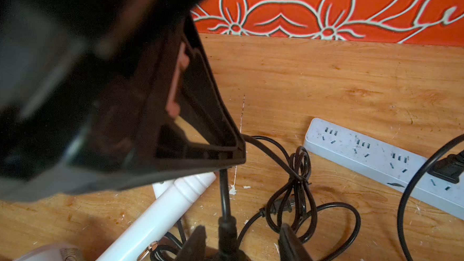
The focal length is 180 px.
**Question:** Which way, left or right, should the robot turn its wrist to bring the black plug seen at (x=448, y=168) to the middle of the picture?
**Answer:** Right

**Question:** Would moving the white power strip seen at (x=370, y=162) rightward in the camera view bring it horizontally closer to the black plug seen at (x=448, y=168)?
**Answer:** Yes

**Question:** When laying out callouts, which side of the white power strip seen at (x=370, y=162), left or right, is nearer the gripper?
**Answer:** Left

